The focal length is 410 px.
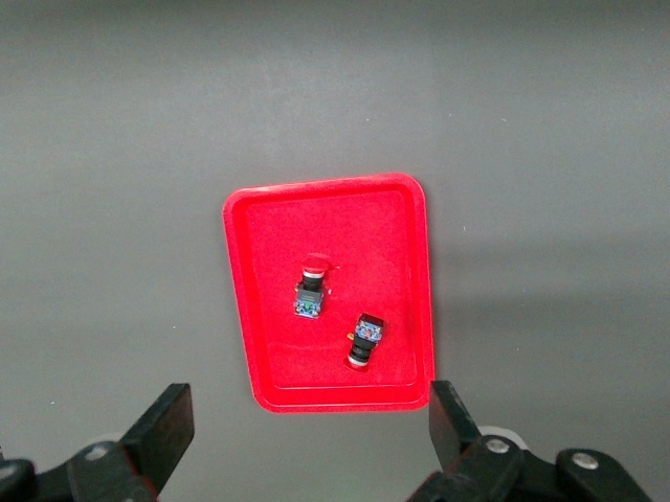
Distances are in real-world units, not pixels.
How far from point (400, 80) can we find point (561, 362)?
0.439 m

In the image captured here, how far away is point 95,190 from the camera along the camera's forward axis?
587 millimetres

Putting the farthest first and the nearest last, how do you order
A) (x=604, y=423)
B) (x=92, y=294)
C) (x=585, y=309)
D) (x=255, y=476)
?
(x=255, y=476) > (x=92, y=294) > (x=604, y=423) > (x=585, y=309)

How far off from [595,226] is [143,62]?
0.626 meters

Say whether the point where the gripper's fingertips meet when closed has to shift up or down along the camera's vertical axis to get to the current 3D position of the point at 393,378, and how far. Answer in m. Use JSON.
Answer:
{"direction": "down", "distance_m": 0.118}

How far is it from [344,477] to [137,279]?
17.79 inches

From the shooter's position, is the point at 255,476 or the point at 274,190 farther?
the point at 255,476

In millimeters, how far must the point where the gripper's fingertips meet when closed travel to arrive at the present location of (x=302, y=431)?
525

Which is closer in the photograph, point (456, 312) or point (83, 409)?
point (456, 312)

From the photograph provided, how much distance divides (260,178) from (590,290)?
466 mm

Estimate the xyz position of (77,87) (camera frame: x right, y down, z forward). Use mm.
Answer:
(-359, -232, 554)

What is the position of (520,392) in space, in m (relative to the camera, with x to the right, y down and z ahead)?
(0.262, 0.197, 0.579)

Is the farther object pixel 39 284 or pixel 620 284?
pixel 39 284

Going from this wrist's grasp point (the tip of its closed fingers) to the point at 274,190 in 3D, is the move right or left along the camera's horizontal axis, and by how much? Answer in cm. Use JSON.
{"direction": "left", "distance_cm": 7.4}

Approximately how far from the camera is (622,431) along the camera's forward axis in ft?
1.882

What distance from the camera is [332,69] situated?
0.508 meters

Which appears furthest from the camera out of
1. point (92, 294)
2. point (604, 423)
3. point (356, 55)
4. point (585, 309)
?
point (92, 294)

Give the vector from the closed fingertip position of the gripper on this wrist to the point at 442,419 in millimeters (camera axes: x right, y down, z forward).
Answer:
(44, -8, -32)

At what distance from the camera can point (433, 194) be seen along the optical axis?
0.529m

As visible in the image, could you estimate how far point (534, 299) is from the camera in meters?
0.545

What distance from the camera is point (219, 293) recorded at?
0.601 metres

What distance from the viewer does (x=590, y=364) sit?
0.556 meters

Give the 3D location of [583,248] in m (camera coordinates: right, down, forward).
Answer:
(0.317, -0.009, 0.521)

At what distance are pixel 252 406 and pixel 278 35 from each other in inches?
21.14

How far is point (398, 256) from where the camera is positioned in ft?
1.812

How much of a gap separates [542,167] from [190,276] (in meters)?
0.505

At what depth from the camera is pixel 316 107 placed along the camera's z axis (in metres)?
0.521
